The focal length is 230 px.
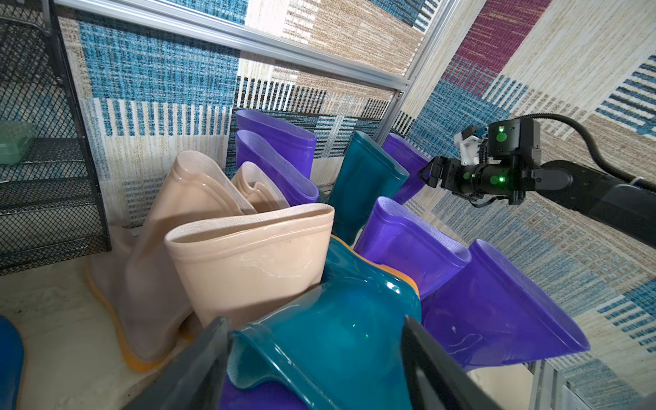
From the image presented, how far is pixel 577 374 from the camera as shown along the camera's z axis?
593 millimetres

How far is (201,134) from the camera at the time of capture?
0.469 m

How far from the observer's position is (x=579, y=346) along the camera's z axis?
0.297 m

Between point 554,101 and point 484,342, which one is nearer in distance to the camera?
point 484,342

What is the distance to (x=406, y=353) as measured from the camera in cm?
9.0

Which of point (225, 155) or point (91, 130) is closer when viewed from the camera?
point (91, 130)

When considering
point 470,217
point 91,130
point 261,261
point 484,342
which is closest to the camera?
point 261,261

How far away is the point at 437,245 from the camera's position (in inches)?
13.59

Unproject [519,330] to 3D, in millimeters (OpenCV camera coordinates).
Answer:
(306, 186, 345)

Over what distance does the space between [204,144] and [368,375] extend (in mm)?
478

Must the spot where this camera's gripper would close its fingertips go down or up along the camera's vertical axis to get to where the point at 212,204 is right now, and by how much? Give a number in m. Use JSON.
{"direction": "up", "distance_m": 0.045}

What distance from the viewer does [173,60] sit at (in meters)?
0.362

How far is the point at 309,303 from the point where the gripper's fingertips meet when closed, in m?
0.147

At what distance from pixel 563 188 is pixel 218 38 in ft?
1.877

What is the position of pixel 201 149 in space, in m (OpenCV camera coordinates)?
(-0.246, -0.100, 0.489)

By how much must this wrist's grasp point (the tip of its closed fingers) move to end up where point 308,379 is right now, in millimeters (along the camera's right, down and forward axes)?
(-6, 68, 66)

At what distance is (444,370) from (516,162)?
0.478 meters

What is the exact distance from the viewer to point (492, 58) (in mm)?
604

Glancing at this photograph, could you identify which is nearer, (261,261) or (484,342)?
(261,261)

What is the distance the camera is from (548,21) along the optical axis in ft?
1.706

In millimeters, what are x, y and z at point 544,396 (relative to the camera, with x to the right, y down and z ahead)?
(551, 446, 552)

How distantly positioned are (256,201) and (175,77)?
0.813 ft

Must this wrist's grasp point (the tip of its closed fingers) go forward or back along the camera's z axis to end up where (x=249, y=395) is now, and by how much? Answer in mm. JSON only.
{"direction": "forward", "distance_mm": 74}

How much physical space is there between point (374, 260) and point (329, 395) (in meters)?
0.258

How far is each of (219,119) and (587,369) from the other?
1049 millimetres

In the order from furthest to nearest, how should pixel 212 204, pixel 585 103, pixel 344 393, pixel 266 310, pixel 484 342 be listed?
pixel 585 103 > pixel 484 342 > pixel 212 204 > pixel 266 310 > pixel 344 393

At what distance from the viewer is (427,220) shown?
81.5cm
